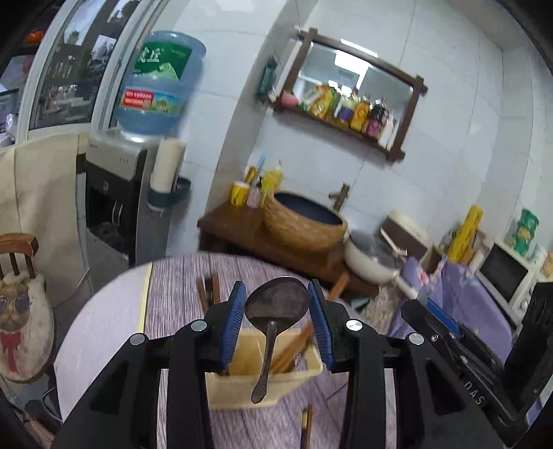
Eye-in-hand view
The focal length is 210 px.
Q: I'd like to know which is nearer the camera: the point at x=135, y=169 or the point at x=172, y=242.
A: the point at x=135, y=169
Q: I'd like to know which is nearer the camera: the point at x=262, y=353 or the point at x=438, y=221.
A: the point at x=262, y=353
Q: I'd like to know which is nearer the camera: the point at x=199, y=335 or the point at x=283, y=95.
A: the point at x=199, y=335
Q: Q: distance between the point at x=283, y=95 and the point at x=262, y=353? I need it in inches. Round it.
A: 42 inches
Q: What distance is there between the point at x=438, y=221 and the point at x=199, y=335? I need it in inches. Round it.
A: 57 inches
Q: Please report the distance between the lens and the point at x=217, y=286. I need it in inches. Round it.
A: 9 inches
Q: I need the actual distance from the point at x=135, y=169 to the point at x=217, y=286, not the on-screen one. I need it in inches. Round it.
A: 21 inches
